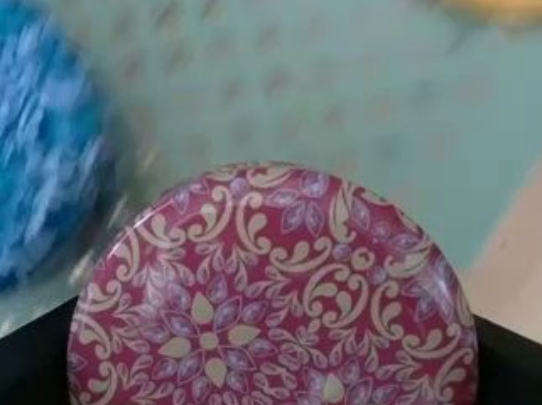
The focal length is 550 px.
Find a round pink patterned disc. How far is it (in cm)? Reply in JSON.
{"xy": [272, 345], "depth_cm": 8.3}
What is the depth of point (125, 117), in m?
0.139
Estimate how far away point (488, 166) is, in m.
0.135
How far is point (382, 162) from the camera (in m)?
0.136
